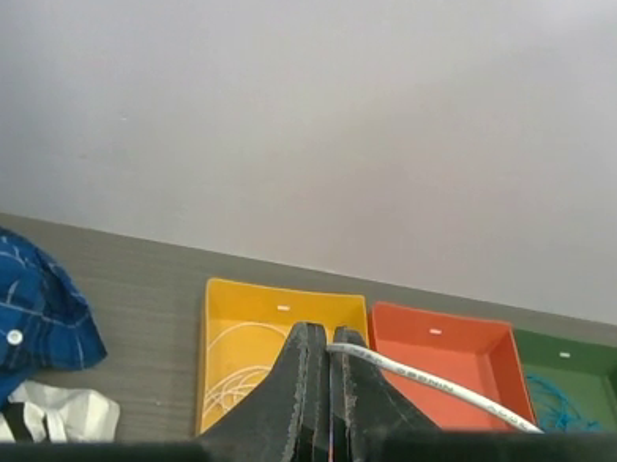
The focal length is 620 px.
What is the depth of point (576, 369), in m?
0.832
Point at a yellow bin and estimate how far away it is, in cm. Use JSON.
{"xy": [251, 319], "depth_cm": 72.5}
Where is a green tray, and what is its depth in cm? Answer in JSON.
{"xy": [602, 380], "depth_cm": 84.1}
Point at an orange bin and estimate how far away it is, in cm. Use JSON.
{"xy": [469, 350], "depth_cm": 79.6}
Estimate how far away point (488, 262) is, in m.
0.827
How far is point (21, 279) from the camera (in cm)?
56.2
